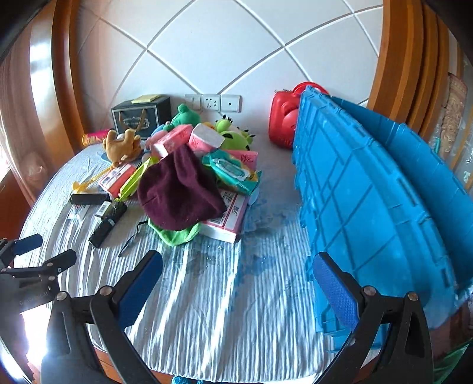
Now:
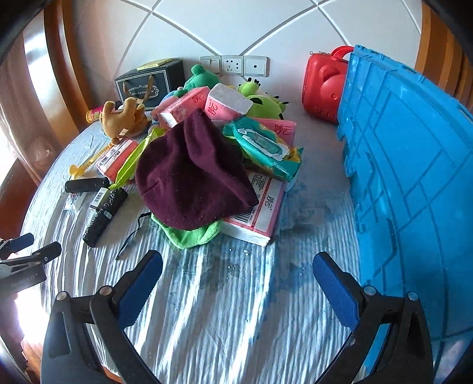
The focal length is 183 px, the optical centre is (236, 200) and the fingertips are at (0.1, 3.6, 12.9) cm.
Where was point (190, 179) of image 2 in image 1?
[178, 194]
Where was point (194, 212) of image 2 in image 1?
[182, 216]
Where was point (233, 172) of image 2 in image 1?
[210, 189]
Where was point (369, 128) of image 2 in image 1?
[306, 153]
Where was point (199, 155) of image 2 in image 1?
[185, 177]
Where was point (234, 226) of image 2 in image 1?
[210, 226]
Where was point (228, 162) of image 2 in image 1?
[206, 183]
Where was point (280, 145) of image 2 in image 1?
[243, 169]
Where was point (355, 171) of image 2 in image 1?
[298, 187]
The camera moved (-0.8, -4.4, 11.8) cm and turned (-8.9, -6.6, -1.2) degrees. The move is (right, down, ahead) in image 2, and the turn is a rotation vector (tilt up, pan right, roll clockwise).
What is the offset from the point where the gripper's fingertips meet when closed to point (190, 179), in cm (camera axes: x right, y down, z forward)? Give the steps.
In image 1: (178, 194)
Lens distortion: small
Corrected for the turn = (178, 194) rotated by (8.9, 6.6, 1.2) degrees = (200, 165)
Shift in y = 165 − 179 = -14 px
Pixels from centre = 165 − 200 = -35 px
Depth = (focal length × move down − pixels from centre × move ahead) ÷ shift = (183 × (-4.4) − (-35) × 11.8) ÷ (-14) = (-805.2 − (-413)) ÷ (-14) = -392.2 ÷ (-14) = 28.0 cm
Right of the camera ≈ -7.2 cm
Down from the camera ≈ -3.3 cm
Offset = (right, down, depth) − fingertips = (-7.2, -3.3, 28.0) − (0.1, 3.6, 12.9) = (-7.3, -6.9, 15.1) cm
Would closing now pinch that exact spot? no
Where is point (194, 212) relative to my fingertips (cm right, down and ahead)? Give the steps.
In image 1: (182, 216)
Lens distortion: small
Corrected for the turn = (182, 216) rotated by (8.9, 6.6, 1.2) degrees = (204, 187)
Shift in y = 187 − 212 = -25 px
Pixels from centre = 187 − 200 = -13 px
Depth = (focal length × move down − pixels from centre × move ahead) ÷ shift = (183 × (-4.4) − (-13) × 11.8) ÷ (-25) = (-805.2 − (-153.4)) ÷ (-25) = -651.8 ÷ (-25) = 26.1 cm
Right of the camera = (x − centre x) × depth ÷ focal length = (194 − 236) × 26.1 ÷ 183 = -6.0 cm
Down from the camera = (y − centre y) × depth ÷ focal length = (212 − 200) × 26.1 ÷ 183 = 1.7 cm
Offset = (right, down, depth) − fingertips = (-6.0, 1.7, 26.1) − (0.1, 3.6, 12.9) = (-6.1, -1.9, 13.2) cm
Would closing now pinch that exact spot? no
